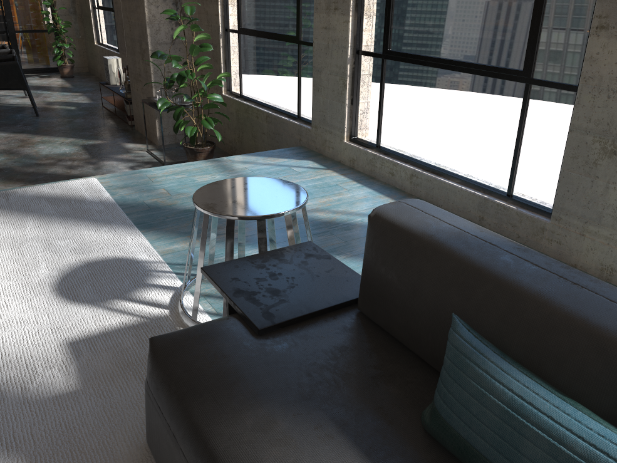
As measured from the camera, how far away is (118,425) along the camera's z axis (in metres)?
1.67

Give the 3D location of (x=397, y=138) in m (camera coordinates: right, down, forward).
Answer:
(0.60, -0.62, 3.74)

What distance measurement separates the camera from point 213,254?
250 centimetres

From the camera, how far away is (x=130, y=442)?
1615 mm

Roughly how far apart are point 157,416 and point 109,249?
1.53 meters

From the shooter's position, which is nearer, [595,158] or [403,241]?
[403,241]

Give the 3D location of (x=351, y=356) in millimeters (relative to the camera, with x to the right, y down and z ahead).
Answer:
(107, 315, 1395)

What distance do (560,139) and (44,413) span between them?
2.49 metres

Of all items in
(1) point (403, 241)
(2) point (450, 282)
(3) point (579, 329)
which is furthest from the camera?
(1) point (403, 241)

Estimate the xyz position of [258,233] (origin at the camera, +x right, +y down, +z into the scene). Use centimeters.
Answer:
(-18, 1, 200)

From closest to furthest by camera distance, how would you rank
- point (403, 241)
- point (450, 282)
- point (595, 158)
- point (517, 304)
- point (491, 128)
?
point (517, 304)
point (450, 282)
point (403, 241)
point (595, 158)
point (491, 128)

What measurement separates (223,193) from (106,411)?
893 millimetres

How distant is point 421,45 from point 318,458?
287 centimetres

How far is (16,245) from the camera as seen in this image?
9.20 feet

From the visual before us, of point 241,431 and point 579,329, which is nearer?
point 579,329

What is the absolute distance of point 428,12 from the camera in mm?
3280

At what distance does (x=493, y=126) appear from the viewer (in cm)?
304

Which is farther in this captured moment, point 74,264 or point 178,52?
point 178,52

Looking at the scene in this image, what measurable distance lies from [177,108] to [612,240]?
12.6ft

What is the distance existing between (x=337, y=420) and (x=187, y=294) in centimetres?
136

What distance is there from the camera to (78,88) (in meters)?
9.64

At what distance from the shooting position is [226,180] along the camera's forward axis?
2328mm

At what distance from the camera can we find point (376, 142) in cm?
394
